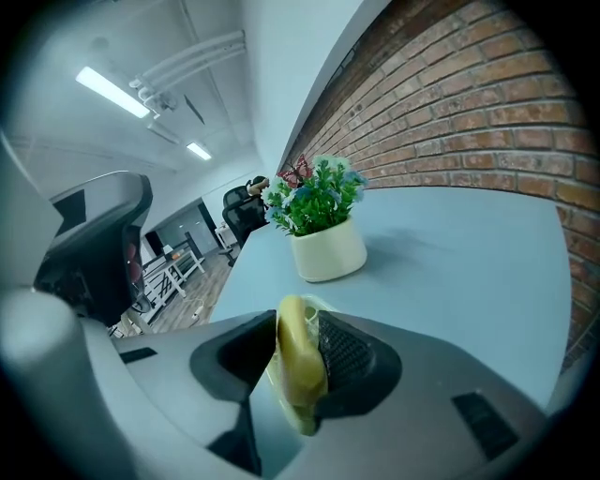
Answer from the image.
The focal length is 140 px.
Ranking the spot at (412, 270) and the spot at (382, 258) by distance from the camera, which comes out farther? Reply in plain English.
The more distant is the spot at (382, 258).

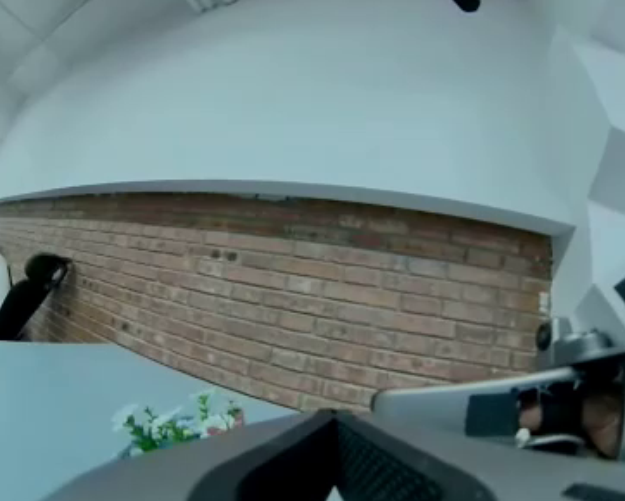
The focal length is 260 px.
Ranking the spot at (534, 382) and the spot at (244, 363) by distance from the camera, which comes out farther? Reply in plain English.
The more distant is the spot at (244, 363).

